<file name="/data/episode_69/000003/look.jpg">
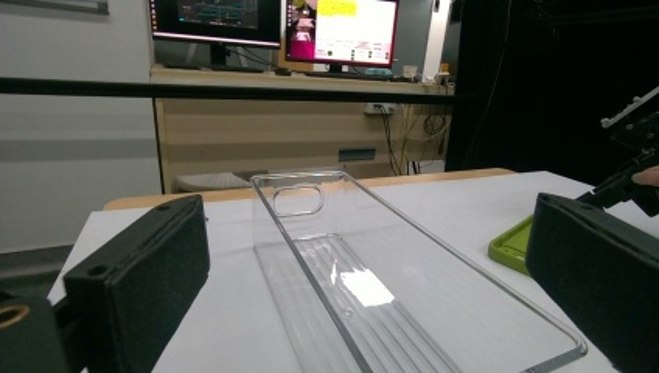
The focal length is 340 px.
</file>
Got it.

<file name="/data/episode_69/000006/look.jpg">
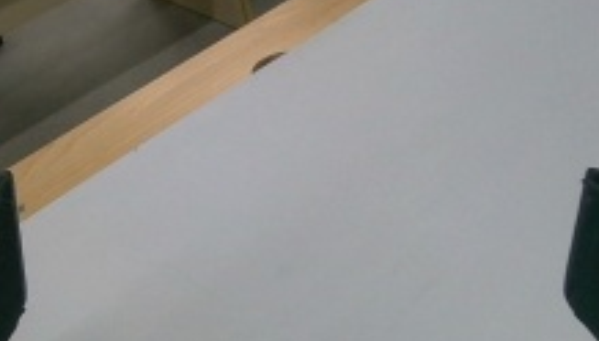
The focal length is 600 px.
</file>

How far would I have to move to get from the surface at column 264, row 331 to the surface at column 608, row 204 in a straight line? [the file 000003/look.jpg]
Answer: 38.8 centimeters
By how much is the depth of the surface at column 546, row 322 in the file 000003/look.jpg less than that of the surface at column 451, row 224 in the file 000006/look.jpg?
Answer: 16.3 centimeters
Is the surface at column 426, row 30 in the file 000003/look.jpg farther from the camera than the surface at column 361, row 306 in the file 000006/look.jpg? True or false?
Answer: true
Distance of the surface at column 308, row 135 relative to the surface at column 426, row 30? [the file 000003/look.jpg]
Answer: 242.0 centimeters
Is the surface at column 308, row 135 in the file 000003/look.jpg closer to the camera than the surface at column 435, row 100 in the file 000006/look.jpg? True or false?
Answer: false
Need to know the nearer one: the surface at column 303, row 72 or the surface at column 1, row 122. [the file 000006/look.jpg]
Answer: the surface at column 303, row 72
